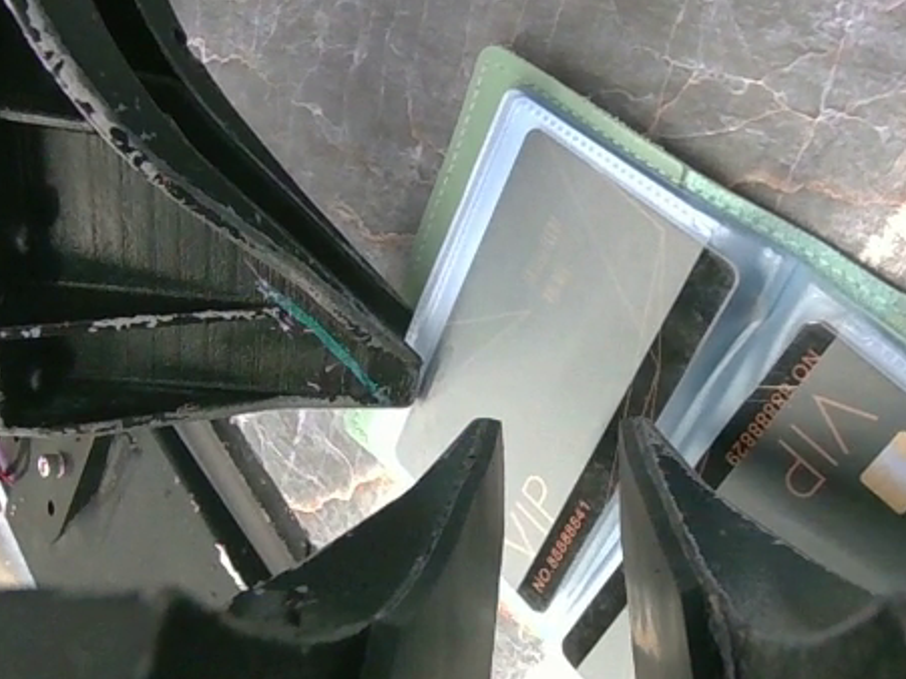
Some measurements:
**Quick one: fingertip distance to the grey credit card at (581, 262)? Give it in cm.**
Something like 3.6 cm.

**Horizontal alignment with the dark credit card at (836, 463) requires moving which way, left or right?**
Right, as far as I can tell.

**Range to the dark credit card at (836, 463)? Give it in cm.**
The depth is 13.8 cm.

